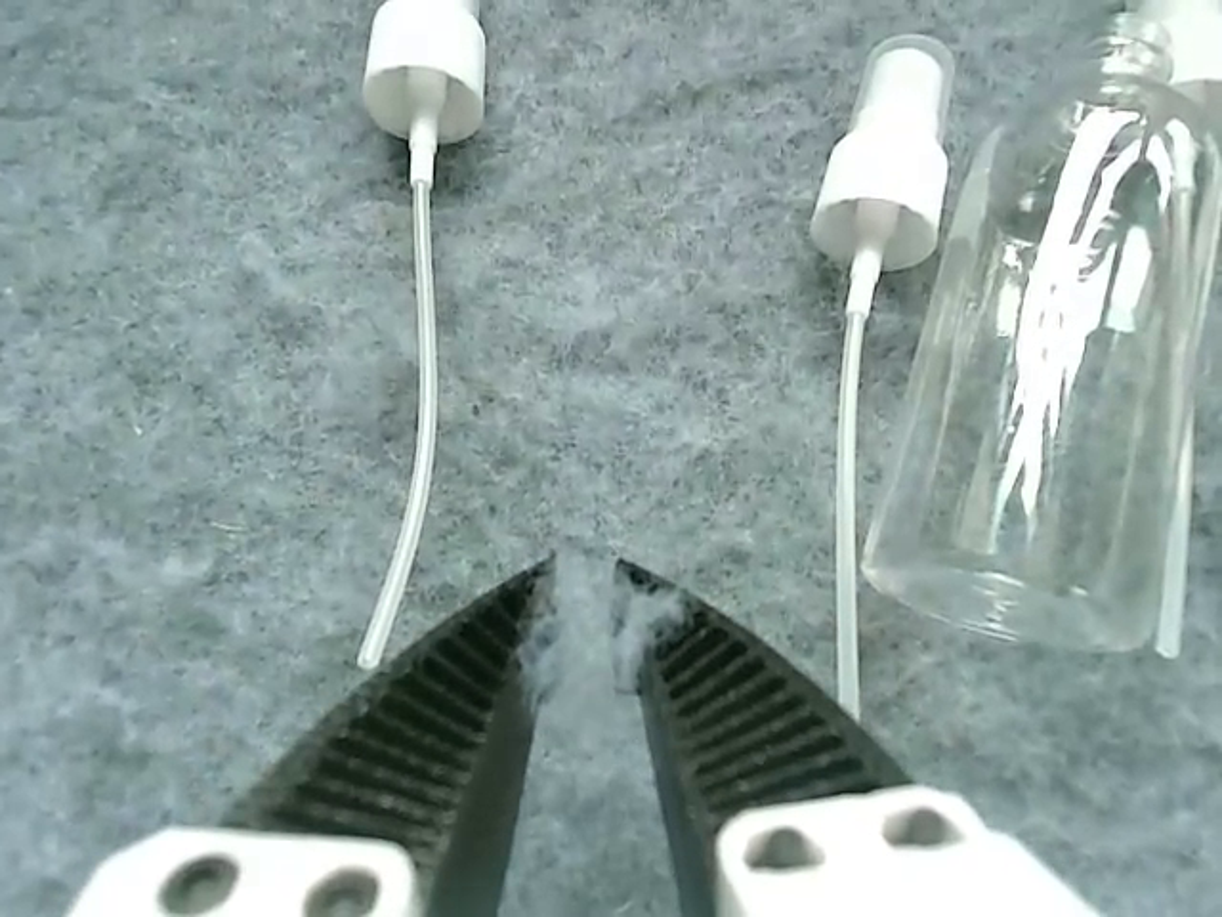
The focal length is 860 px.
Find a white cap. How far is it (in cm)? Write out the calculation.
Pixel: (888, 157)
Edges: (842, 139), (945, 161)
Apparent size = √((945 - 842)² + (161 - 139)²) = 105 px
Physical size ≈ 2.0 cm
Depth = focal length · physical size / apparent size = 860 · 2.0 / 105 = 16.4 cm
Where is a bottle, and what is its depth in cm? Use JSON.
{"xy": [1020, 526], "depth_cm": 13.9}
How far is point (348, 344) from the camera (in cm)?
17.2
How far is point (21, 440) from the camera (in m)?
0.167
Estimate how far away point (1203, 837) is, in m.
0.146
